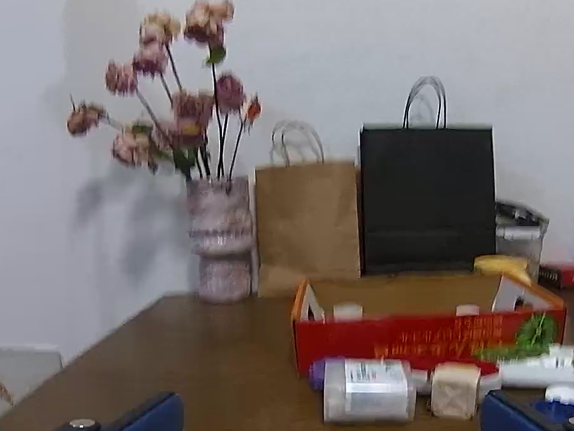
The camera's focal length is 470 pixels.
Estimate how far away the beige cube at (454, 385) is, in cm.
45.3
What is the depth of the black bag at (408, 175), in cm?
90.6
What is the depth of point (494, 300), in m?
0.747
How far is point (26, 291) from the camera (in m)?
1.038
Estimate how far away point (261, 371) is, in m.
0.558
